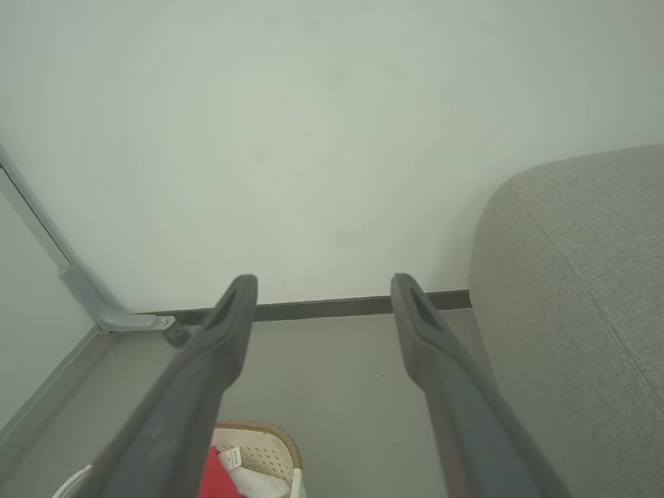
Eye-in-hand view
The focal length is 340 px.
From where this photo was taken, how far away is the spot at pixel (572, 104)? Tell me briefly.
47.3 centimetres from the camera.
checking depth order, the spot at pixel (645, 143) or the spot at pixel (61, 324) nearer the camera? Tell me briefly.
The spot at pixel (645, 143) is closer to the camera.
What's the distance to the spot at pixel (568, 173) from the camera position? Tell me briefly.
Looks like 40.5 centimetres.
